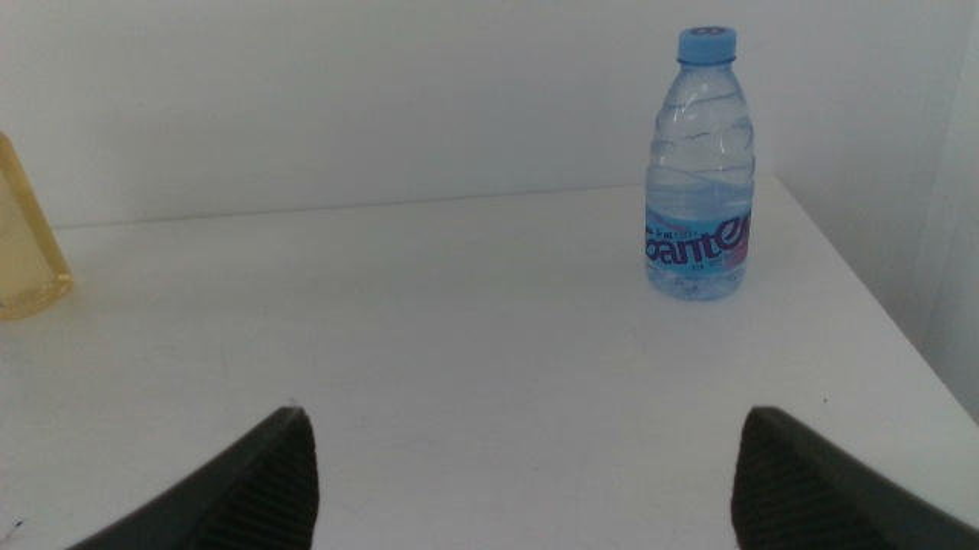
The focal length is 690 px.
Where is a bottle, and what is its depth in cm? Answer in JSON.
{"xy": [701, 150], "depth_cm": 40.3}
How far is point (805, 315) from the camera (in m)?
0.433
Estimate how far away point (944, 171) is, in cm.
58.5
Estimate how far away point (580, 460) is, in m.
0.344
